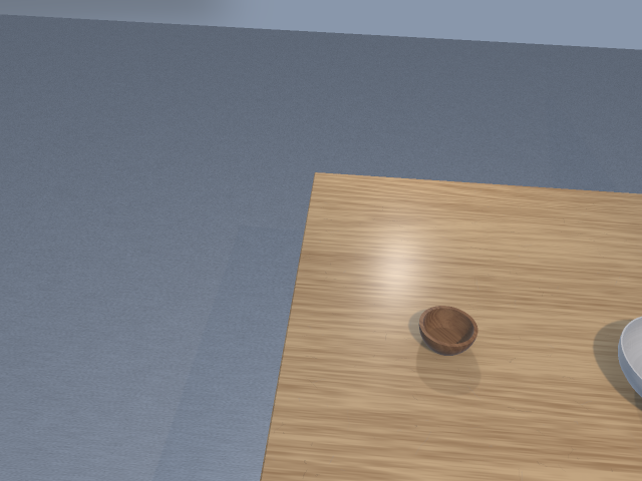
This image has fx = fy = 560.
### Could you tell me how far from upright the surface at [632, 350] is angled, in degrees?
Approximately 52 deg.

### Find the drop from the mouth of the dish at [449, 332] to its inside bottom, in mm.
Approximately 26 mm.

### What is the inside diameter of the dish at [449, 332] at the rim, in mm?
Approximately 65 mm.

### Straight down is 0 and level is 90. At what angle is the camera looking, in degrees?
Approximately 54 deg.

